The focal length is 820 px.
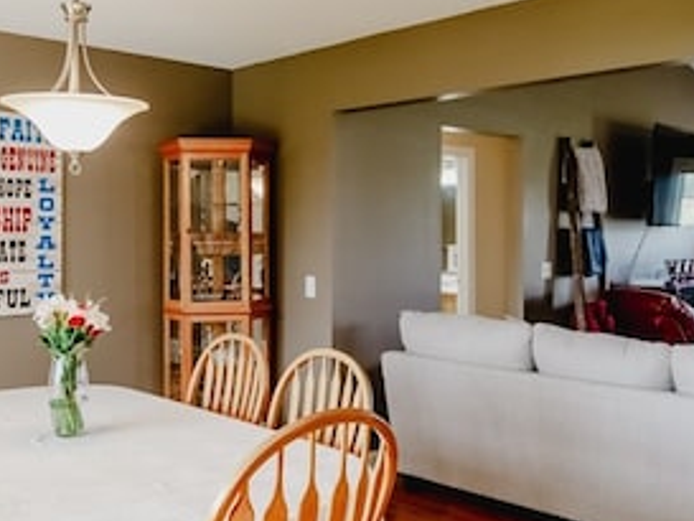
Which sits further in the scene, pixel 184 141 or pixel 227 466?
pixel 184 141

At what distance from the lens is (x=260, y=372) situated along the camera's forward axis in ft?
10.0

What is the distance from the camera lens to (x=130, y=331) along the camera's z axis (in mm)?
4390

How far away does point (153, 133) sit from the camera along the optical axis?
4.48 meters

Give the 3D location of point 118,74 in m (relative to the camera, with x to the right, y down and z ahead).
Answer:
(-1.22, -0.99, 4.33)

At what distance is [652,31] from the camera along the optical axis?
3042mm

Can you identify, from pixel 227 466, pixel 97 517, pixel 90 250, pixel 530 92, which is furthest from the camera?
pixel 530 92

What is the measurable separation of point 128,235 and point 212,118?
904 millimetres

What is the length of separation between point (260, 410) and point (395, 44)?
1931 millimetres

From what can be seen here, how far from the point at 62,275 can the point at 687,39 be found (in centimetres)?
305

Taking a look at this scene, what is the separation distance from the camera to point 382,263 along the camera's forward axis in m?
4.74

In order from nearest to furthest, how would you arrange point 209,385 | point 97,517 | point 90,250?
1. point 97,517
2. point 209,385
3. point 90,250

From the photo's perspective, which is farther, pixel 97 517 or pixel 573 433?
pixel 573 433

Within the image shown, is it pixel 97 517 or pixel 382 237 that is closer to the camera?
pixel 97 517

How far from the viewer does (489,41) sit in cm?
359

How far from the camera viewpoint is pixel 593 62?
3.23 metres

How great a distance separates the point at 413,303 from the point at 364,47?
1614 mm

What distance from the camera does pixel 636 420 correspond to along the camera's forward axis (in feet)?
10.9

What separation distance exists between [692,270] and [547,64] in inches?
206

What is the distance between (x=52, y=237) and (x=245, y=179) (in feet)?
3.37

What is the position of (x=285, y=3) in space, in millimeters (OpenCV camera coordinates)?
(-265, -1110, 3505)

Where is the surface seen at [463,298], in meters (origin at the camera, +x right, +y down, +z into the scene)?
(0.84, 0.27, 5.96)

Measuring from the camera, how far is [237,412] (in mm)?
3094
